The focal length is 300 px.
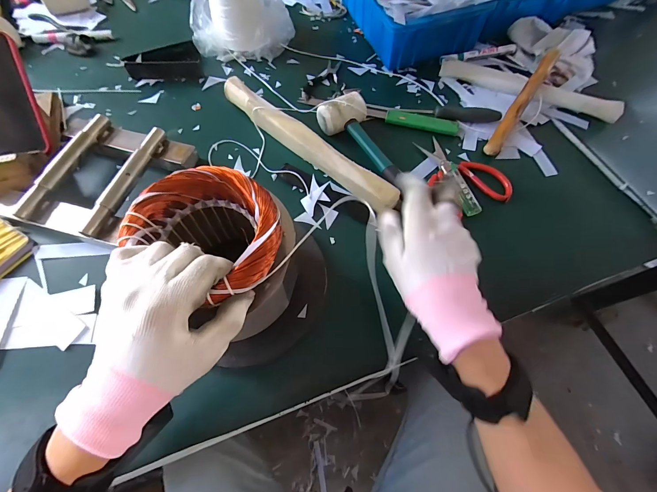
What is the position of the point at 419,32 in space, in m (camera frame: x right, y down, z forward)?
(0.152, -0.356, 0.507)

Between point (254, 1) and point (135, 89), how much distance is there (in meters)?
0.255

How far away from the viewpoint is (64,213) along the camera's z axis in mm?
401

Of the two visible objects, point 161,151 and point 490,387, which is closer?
point 490,387

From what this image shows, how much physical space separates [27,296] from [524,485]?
543 millimetres

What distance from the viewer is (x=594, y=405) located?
3.394ft

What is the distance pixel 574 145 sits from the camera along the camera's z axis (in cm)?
47.3

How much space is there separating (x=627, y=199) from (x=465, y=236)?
34.8 centimetres

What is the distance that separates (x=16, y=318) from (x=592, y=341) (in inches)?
52.83

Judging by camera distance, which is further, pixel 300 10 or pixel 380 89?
pixel 300 10

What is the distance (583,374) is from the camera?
1032mm

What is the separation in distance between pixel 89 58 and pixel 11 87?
0.673ft

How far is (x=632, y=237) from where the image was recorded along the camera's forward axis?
0.397m

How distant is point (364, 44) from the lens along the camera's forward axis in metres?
0.595

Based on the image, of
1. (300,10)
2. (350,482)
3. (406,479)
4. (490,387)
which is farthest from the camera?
(350,482)

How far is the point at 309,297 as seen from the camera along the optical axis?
360mm

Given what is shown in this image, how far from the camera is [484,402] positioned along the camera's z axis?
0.787 feet

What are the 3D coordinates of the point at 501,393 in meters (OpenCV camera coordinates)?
(0.132, 0.113, 0.232)

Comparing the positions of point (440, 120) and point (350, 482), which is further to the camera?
point (350, 482)

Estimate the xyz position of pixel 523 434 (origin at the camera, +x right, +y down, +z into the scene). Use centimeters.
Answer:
(14.7, 14.2, 22.9)

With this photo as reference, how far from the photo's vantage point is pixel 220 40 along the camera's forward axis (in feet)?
1.815

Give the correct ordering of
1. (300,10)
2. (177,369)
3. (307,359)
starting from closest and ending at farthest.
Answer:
1. (177,369)
2. (307,359)
3. (300,10)

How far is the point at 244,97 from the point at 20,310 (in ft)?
1.315
